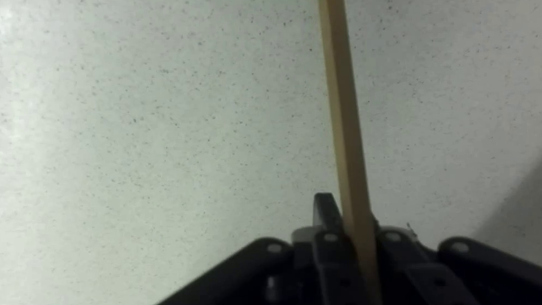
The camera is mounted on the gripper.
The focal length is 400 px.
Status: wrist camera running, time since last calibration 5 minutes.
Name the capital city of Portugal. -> Lisbon
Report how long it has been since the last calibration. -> 5 minutes
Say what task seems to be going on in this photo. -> A gripper appears to be holding or picking up a long, thin wooden stick.
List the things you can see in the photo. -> A long, thin tan stick, a black gripper and a pale speckled surface are in view.
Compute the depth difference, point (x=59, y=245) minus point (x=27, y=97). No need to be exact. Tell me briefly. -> By about 0.09 meters.
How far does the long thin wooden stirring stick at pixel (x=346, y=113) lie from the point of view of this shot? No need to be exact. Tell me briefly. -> Approximately 0.15 meters.
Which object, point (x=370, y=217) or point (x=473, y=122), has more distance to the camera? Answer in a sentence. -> Point (x=473, y=122) is further.
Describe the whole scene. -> A black mechanical gripper at the bottom of the photo is closed around a long, thin, tan wooden stick that runs up to the top edge. Behind it is a pale surface with small dark speckles, and there is a darker area at the lower right.
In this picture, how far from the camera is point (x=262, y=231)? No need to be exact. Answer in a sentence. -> The depth is 0.43 meters.
